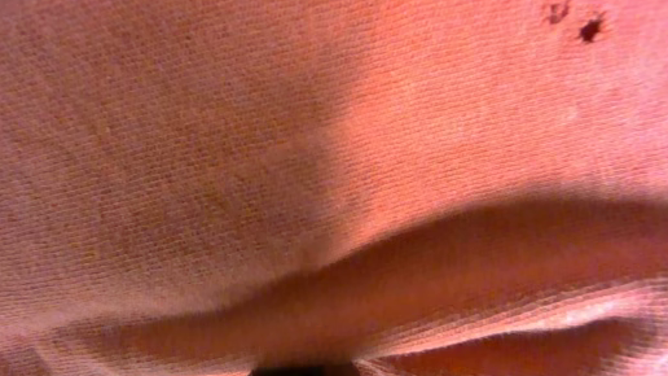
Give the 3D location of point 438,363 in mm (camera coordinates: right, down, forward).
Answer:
(21, 35, 86)

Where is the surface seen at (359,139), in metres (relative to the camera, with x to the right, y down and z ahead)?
(0.004, -0.008, 0.066)

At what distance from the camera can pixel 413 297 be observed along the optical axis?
0.076m

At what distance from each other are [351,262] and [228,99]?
0.036 m

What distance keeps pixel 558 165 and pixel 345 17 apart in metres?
0.043

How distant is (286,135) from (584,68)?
0.149 feet

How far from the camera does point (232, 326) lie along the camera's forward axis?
0.079 metres

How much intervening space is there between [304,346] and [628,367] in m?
0.062

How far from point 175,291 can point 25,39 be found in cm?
4.7

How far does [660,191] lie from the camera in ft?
0.242

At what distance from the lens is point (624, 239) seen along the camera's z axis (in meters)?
0.077

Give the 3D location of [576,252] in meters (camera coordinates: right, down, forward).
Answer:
(0.043, 0.011, 0.077)

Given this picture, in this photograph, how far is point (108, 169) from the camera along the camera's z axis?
65 millimetres

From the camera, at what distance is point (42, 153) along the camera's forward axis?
63 mm

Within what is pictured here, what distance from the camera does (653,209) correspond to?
2.97 inches

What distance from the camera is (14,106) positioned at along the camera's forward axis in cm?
6.0

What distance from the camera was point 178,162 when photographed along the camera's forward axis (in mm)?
65

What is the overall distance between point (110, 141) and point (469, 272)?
65 millimetres
